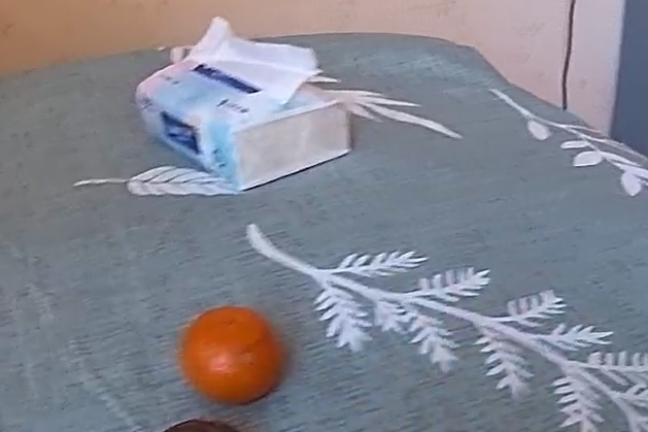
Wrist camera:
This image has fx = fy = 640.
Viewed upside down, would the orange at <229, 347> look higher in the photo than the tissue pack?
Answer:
yes
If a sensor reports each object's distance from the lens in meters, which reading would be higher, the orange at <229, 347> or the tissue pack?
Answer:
the tissue pack
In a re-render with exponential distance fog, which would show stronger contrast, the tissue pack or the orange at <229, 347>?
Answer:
the orange
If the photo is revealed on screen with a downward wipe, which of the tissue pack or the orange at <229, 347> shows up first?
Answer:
the tissue pack
